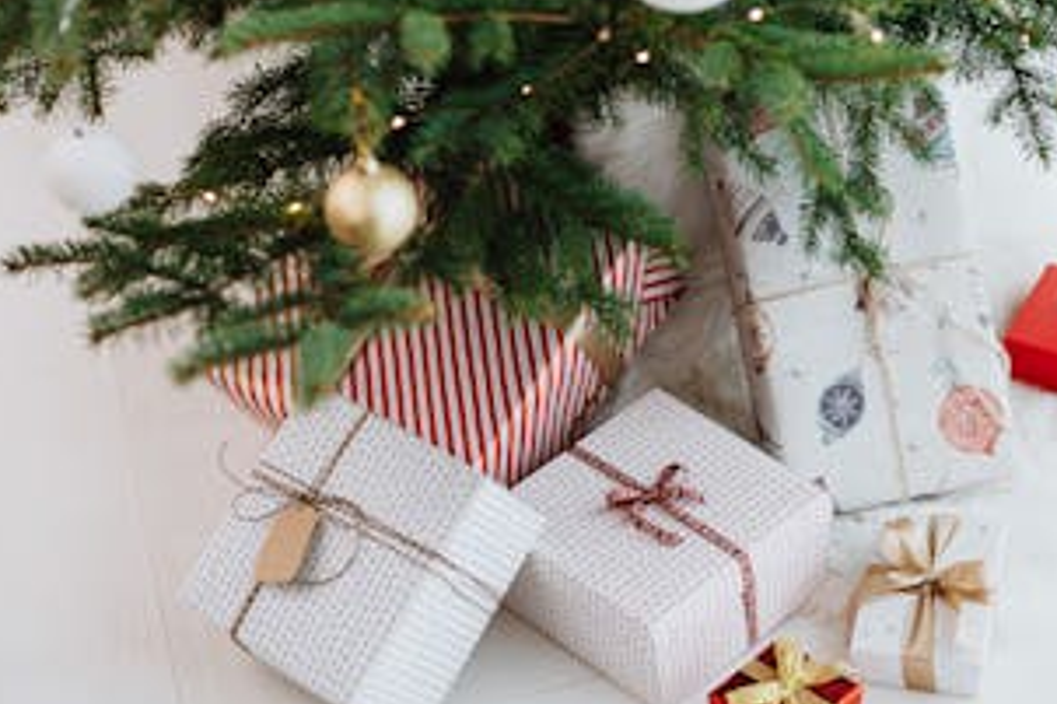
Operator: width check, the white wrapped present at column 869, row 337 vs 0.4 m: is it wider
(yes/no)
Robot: no
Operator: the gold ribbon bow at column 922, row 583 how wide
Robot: About 0.10 m.
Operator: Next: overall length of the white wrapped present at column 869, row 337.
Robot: Looks like 0.31 m.
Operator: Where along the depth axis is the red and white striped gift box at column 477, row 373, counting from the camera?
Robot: Around 2.05 m.
